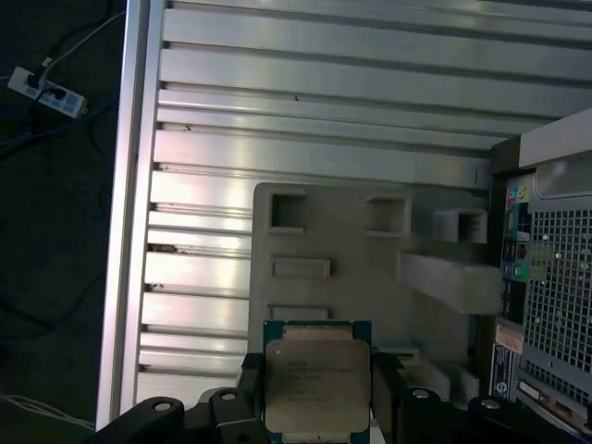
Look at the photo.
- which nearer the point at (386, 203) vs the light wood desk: not found
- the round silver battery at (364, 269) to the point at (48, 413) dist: round silver battery not visible
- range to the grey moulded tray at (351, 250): 14 inches
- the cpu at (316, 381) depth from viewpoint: 6 inches
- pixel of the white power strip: (46, 89)
